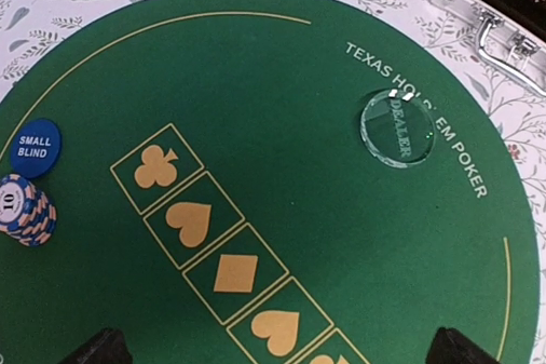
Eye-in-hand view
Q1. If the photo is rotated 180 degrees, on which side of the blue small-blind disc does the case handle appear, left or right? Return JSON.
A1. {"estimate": "left"}

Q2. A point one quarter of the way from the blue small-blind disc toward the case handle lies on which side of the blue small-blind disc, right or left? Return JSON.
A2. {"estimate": "right"}

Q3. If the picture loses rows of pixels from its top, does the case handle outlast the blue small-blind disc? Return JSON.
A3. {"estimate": "no"}

